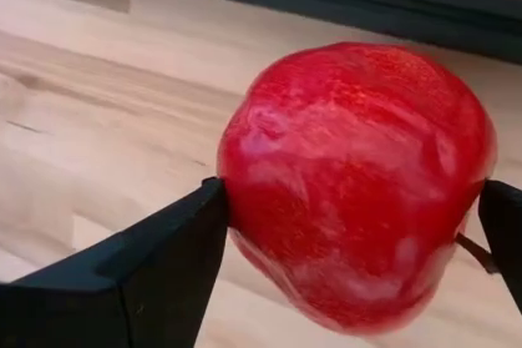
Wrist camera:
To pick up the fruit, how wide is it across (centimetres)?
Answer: 6.1 cm
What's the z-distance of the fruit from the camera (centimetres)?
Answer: 8.7 cm
